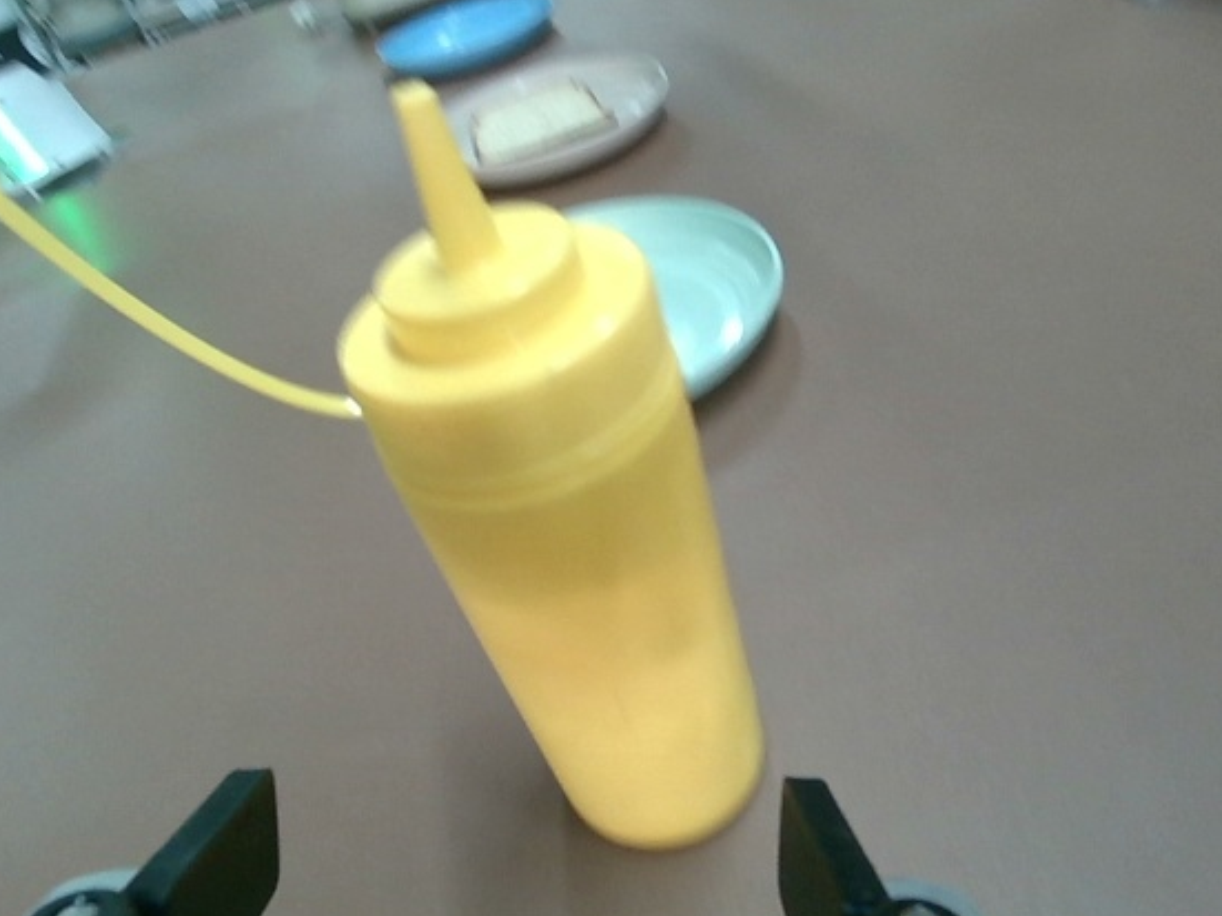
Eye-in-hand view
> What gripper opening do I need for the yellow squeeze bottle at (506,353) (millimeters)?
Just about 57 mm.
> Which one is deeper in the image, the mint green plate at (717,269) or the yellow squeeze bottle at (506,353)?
The mint green plate, it's more distant.
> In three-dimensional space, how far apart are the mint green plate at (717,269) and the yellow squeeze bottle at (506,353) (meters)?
It comes to 0.331 m.
